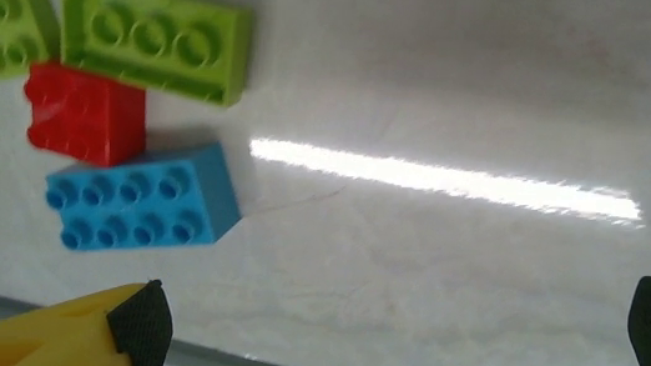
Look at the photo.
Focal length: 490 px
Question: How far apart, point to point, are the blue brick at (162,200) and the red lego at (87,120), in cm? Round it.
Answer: I get 4 cm.

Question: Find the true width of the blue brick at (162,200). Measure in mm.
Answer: Roughly 31 mm.

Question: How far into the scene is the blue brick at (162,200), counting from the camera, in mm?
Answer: Around 167 mm.

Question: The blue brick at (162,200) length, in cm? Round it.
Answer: Somewhere around 7 cm.

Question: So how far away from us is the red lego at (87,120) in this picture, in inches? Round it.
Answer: Around 7 in.

